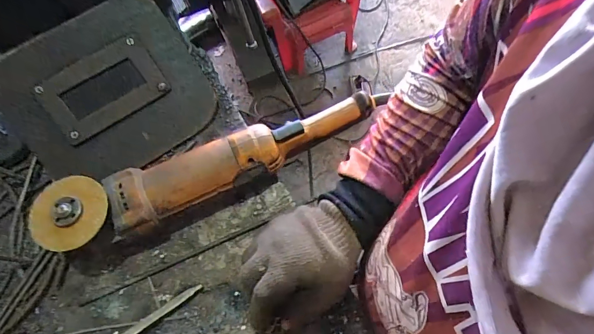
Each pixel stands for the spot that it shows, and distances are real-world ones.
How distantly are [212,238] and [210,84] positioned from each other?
0.205 m

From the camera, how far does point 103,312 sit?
39.0 cm

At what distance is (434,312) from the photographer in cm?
24.8

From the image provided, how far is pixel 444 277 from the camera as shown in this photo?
24.0cm

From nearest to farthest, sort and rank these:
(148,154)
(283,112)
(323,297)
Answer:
(323,297), (148,154), (283,112)

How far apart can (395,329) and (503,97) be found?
194 mm

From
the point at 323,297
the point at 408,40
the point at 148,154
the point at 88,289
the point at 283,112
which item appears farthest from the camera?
the point at 408,40

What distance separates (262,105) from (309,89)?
0.220 m

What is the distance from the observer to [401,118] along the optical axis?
0.360 metres

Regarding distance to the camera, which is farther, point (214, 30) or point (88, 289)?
point (214, 30)

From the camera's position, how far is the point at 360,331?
36.1 cm

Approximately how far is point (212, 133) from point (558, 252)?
0.397 m

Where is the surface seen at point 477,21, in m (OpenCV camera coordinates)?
(0.149, -0.119, 0.287)

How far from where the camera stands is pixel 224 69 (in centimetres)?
161.7

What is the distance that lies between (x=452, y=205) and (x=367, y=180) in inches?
5.00

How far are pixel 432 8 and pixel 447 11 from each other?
0.088 meters

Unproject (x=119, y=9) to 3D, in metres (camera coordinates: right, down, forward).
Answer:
(-0.217, -0.192, 0.428)

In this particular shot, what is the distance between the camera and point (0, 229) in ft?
1.413

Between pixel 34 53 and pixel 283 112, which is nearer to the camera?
pixel 34 53

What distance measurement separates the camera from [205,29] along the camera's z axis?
168.6cm

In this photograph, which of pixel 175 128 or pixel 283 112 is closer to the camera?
pixel 175 128

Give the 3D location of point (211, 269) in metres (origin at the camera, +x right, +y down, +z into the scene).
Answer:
(-0.098, 0.117, 0.402)

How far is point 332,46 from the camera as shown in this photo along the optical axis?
1587mm
